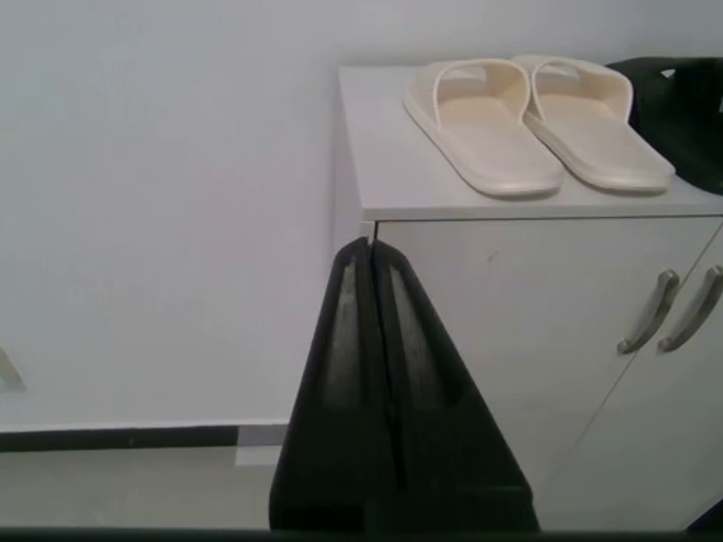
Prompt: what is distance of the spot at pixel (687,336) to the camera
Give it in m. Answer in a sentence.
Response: From the lens, the spot at pixel (687,336) is about 0.380 m away.

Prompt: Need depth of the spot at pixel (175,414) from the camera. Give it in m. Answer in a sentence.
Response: From the lens, the spot at pixel (175,414) is about 0.777 m away.

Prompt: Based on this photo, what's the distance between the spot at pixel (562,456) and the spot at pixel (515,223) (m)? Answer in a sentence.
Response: The Euclidean distance from the spot at pixel (562,456) to the spot at pixel (515,223) measures 0.324 m.

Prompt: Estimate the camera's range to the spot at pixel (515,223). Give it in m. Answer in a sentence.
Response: The distance between the camera and the spot at pixel (515,223) comes out to 0.297 m.

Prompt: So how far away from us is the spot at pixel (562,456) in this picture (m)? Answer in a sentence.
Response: The z-distance from the camera to the spot at pixel (562,456) is 0.508 m.

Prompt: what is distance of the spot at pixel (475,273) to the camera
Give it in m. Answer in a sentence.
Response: In camera coordinates, the spot at pixel (475,273) has a depth of 0.318 m.

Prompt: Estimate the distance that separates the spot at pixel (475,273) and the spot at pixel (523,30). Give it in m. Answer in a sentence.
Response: Measured point to point, the spot at pixel (475,273) and the spot at pixel (523,30) are 0.299 m apart.

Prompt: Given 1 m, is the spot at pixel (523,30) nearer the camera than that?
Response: yes

